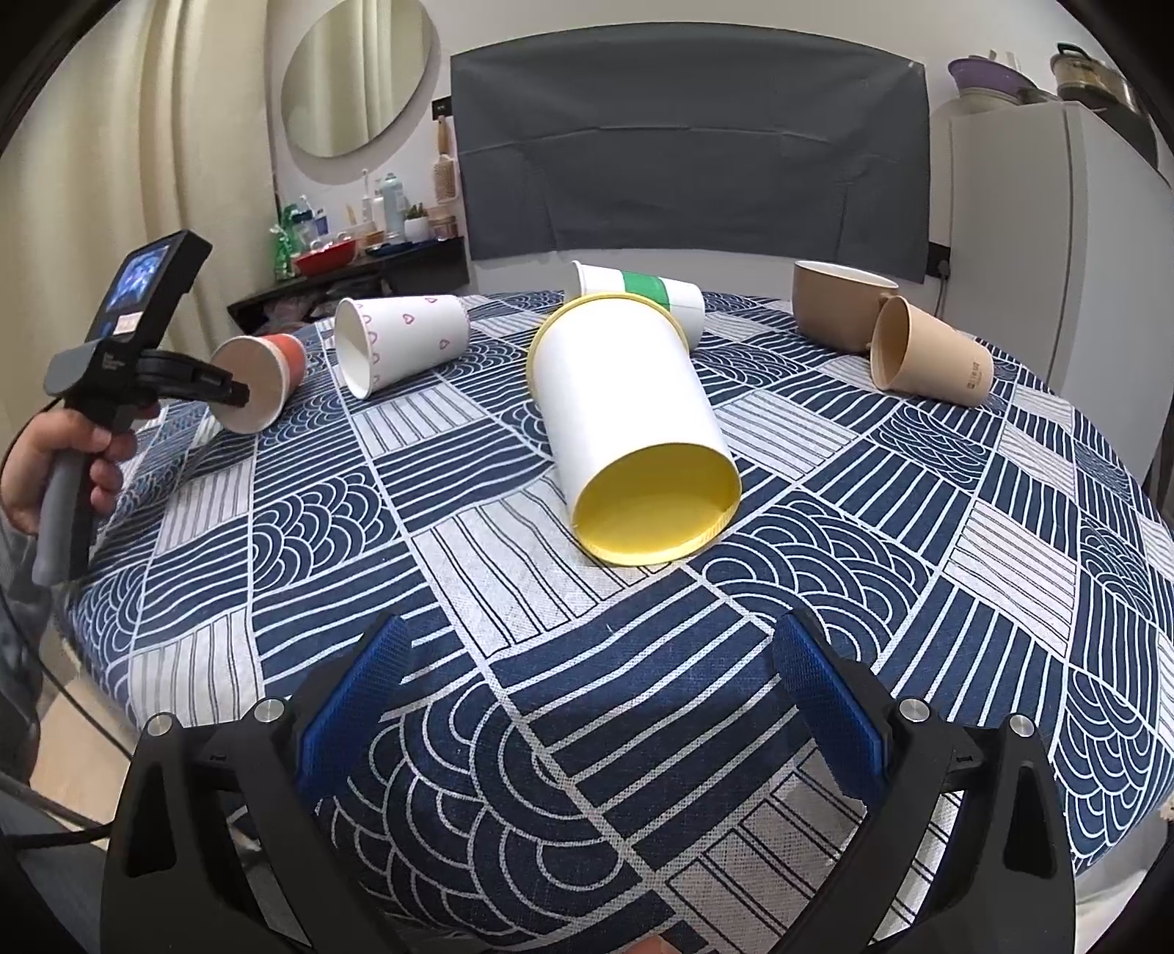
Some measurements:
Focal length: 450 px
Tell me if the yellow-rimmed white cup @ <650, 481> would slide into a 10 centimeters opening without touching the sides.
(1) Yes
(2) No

(1) Yes

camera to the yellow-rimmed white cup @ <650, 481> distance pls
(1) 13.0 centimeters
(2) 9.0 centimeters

(1) 13.0 centimeters

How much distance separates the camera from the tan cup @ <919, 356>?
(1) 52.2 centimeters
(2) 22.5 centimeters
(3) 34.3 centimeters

(2) 22.5 centimeters

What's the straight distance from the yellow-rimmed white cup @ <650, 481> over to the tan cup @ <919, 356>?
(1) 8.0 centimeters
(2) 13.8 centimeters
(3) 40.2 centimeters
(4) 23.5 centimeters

(4) 23.5 centimeters

